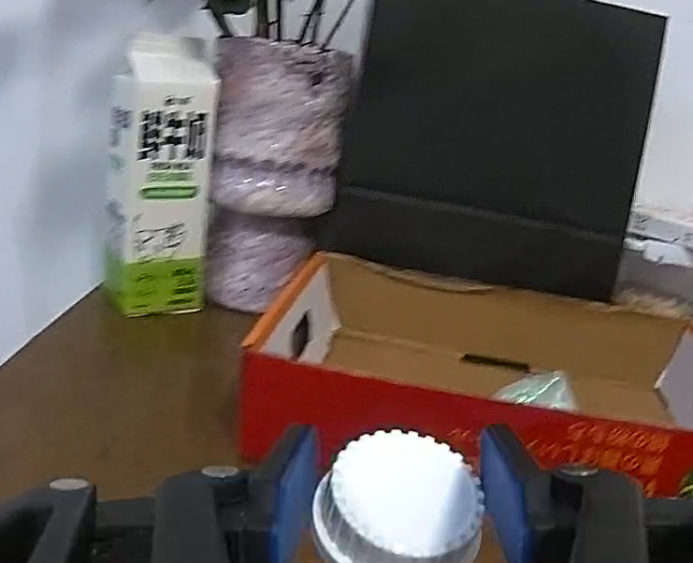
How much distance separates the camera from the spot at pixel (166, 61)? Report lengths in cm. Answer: Roughly 53.7 cm.
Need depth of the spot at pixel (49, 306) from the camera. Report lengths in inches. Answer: That's 29.9 in.
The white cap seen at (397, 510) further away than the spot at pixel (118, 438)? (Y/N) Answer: N.
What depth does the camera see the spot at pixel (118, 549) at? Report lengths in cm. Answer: 9.6 cm.
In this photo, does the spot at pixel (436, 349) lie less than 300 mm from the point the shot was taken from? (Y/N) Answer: N.
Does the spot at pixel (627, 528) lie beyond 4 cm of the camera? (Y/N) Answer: Y.
